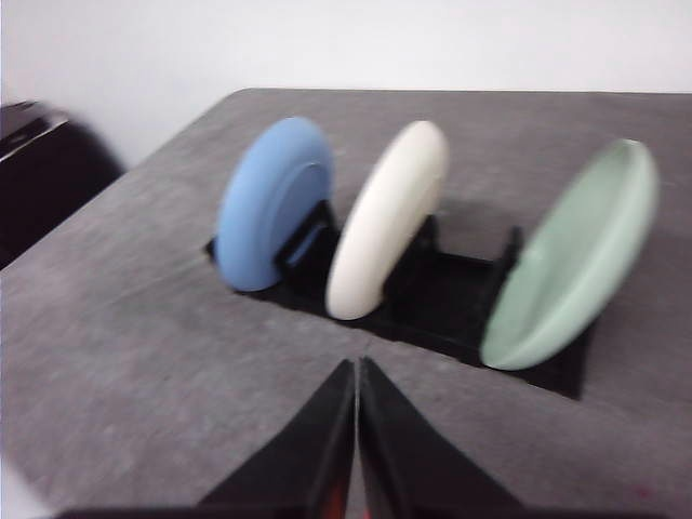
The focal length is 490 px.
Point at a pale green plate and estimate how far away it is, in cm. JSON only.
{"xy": [536, 292], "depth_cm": 43.2}
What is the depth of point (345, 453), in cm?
9.1
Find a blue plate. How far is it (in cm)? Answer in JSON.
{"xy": [282, 177], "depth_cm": 46.5}
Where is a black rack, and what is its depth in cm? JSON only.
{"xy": [440, 294], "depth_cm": 50.3}
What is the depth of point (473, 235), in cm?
56.2
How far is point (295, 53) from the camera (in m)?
0.942
